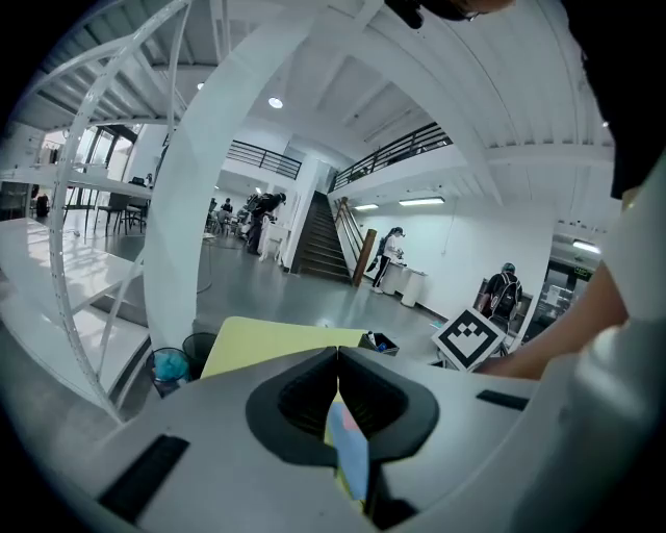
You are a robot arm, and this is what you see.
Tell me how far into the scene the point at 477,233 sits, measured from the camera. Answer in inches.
approximately 92.2 in
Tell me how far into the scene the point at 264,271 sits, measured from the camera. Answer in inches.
approximately 93.3 in
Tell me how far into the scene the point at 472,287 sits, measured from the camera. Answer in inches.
approximately 89.9 in
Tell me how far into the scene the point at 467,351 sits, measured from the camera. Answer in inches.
approximately 5.3 in
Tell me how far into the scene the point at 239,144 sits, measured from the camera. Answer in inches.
approximately 158.5 in
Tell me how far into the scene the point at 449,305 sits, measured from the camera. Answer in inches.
approximately 102.2 in
